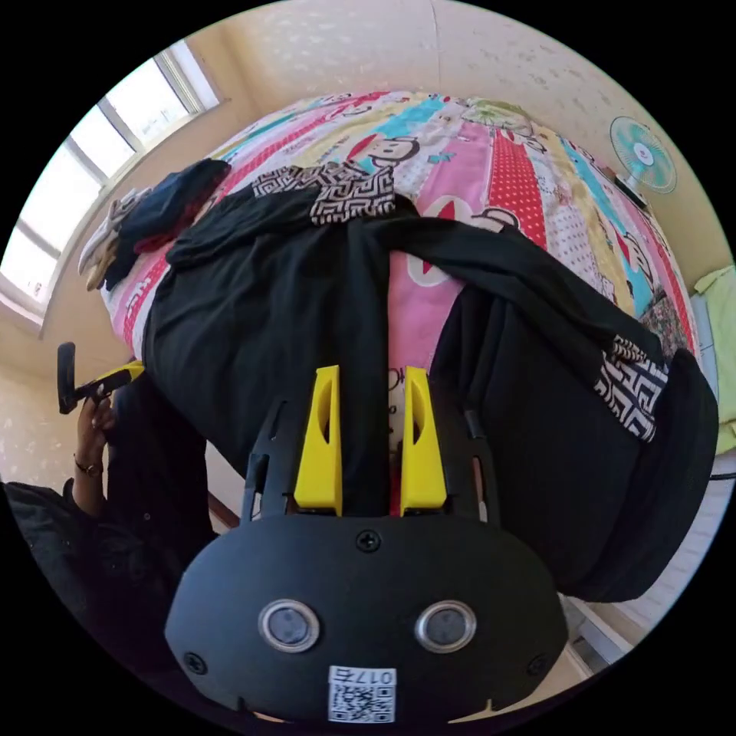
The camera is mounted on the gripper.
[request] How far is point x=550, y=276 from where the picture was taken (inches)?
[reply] 5.5 inches.
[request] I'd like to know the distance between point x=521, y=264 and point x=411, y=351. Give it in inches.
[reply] 5.3 inches.
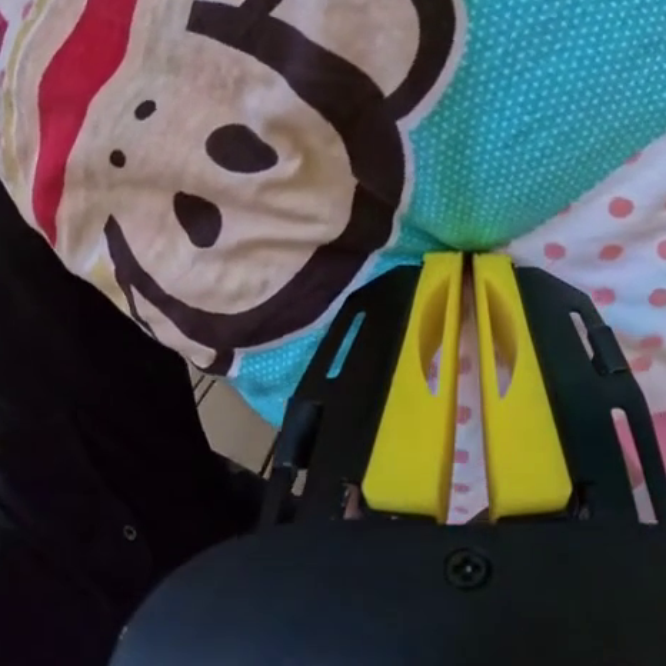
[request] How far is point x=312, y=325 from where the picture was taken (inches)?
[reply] 6.5 inches.
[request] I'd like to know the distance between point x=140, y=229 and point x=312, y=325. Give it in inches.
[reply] 3.3 inches.
